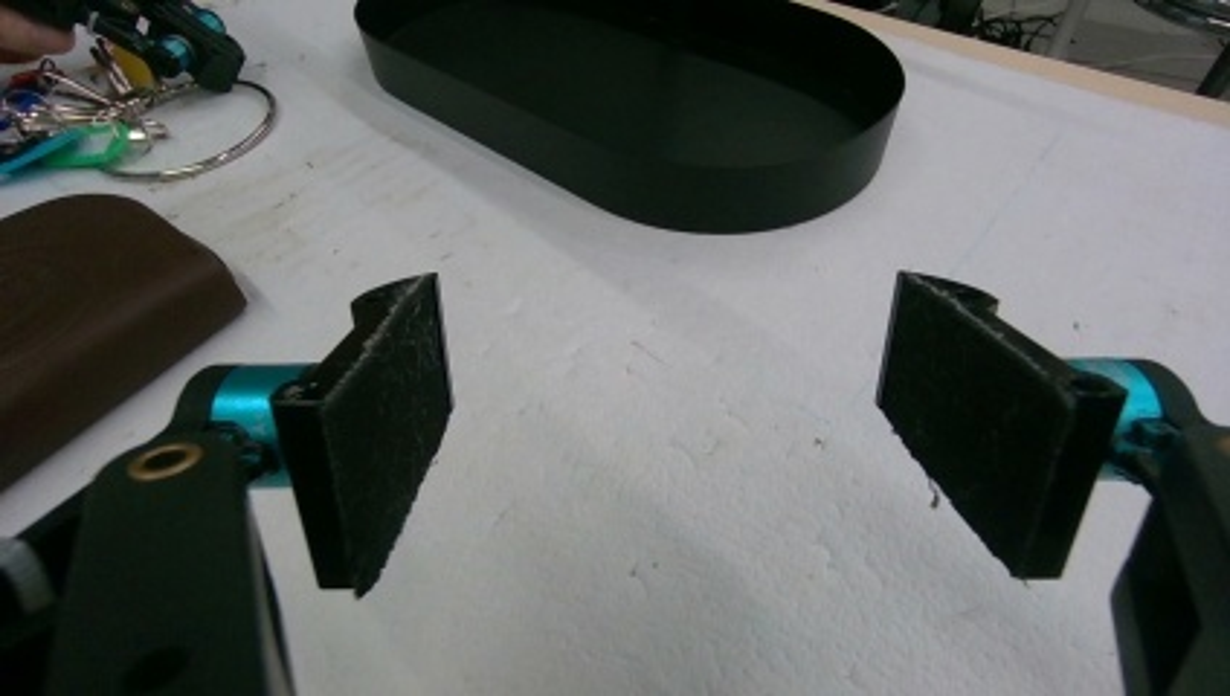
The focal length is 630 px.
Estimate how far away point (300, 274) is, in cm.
23.4
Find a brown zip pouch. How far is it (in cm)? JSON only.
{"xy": [120, 294], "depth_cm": 19.1}
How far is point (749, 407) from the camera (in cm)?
18.5
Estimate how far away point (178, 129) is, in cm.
31.3
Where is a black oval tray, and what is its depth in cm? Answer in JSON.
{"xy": [703, 111], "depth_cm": 30.0}
